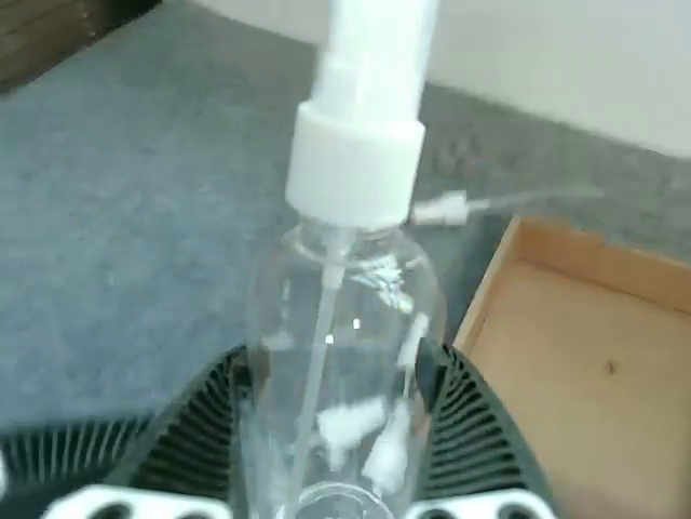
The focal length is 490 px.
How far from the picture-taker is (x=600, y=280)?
31.7 cm

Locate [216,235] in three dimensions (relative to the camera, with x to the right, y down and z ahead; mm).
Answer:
(-111, -20, 382)

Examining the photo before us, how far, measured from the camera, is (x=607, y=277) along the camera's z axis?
1.026ft

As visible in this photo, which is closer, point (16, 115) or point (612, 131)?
point (612, 131)

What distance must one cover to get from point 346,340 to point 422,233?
0.256 m

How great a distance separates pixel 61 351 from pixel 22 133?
0.275 m

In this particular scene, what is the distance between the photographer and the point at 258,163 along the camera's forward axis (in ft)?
1.392

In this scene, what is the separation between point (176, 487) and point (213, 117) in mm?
440

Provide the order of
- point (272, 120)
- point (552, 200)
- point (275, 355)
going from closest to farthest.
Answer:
point (275, 355) → point (552, 200) → point (272, 120)

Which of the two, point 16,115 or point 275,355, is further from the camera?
point 16,115

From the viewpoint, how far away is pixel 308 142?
0.324 ft

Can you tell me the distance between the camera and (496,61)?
0.410m

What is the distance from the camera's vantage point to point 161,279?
1.191 feet

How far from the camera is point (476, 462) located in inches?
3.42

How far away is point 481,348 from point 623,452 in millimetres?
92

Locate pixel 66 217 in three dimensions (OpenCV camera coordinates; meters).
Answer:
(-0.245, -0.036, 0.411)

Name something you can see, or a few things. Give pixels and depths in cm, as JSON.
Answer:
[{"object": "capped bottle", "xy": [347, 325], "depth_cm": 11.4}]

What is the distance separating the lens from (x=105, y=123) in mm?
480
